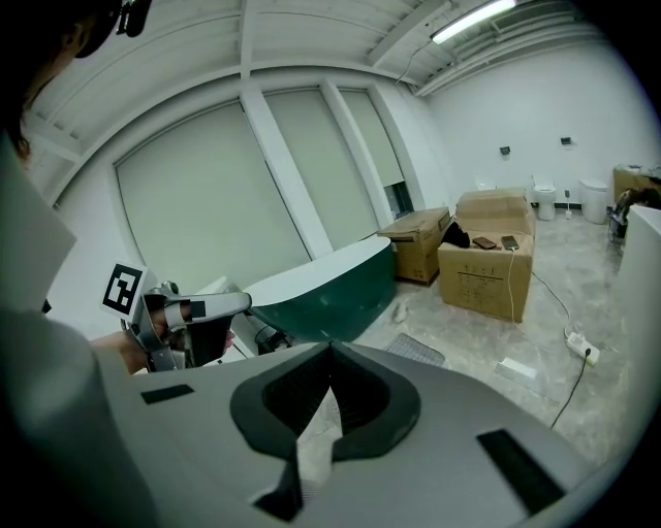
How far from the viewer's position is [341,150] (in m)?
1.582

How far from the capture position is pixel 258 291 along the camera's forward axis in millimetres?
1178

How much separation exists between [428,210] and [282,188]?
1536 mm

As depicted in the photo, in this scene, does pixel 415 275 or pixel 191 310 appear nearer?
pixel 191 310

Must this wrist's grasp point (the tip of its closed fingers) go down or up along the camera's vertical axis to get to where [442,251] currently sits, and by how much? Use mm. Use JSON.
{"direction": "up", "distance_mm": 144}

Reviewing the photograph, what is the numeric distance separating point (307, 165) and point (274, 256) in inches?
39.22

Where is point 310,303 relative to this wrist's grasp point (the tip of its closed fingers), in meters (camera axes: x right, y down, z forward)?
(-0.110, 0.147, 0.697)

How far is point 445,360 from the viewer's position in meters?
0.661

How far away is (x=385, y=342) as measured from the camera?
0.962 meters

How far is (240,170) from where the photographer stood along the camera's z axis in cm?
122.3

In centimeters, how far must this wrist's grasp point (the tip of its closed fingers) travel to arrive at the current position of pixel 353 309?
94.4

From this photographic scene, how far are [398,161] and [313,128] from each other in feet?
4.214

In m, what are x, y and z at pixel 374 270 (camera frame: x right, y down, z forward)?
(0.290, 0.035, 1.066)

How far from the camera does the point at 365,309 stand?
3.558 feet

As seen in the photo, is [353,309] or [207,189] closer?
[353,309]

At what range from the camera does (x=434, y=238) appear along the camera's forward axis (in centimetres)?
118.4

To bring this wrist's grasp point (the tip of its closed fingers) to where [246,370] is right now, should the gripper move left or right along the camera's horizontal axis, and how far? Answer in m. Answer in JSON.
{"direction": "left", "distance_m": 0.034}

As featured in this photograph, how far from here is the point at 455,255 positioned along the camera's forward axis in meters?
0.777

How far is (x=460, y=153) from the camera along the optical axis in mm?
2016

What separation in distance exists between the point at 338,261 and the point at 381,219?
0.850 meters

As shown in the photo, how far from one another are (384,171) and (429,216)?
939 millimetres

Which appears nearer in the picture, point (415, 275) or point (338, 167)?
point (415, 275)

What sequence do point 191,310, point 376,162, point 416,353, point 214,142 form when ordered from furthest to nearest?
point 376,162, point 214,142, point 416,353, point 191,310

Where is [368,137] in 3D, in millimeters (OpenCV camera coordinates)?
(459, -1662, 1662)

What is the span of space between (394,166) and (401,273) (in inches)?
60.30

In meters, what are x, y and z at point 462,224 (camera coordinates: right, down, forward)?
(0.942, -0.303, 0.927)

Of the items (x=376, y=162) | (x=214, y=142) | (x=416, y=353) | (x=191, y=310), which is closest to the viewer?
(x=191, y=310)
